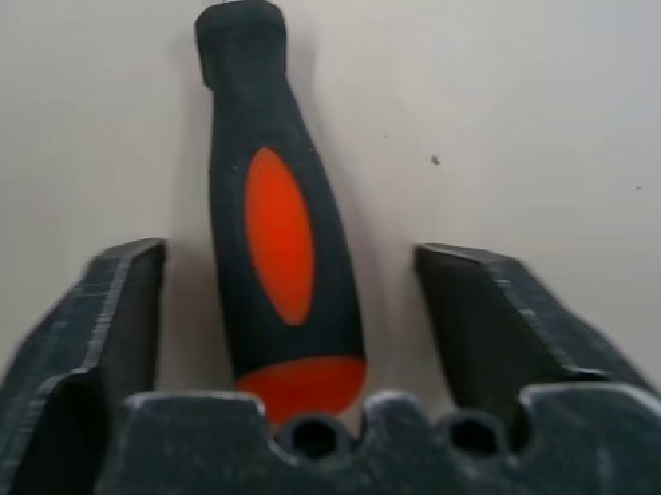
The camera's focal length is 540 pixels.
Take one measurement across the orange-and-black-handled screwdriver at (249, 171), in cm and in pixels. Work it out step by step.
True size ≈ 2.1 cm
Endpoints: (210, 178), (320, 161)
Apparent size = sqrt((320 - 210)^2 + (178 - 161)^2) = 111 px
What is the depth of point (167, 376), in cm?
10.1
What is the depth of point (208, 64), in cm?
11.7
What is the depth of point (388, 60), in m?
0.131
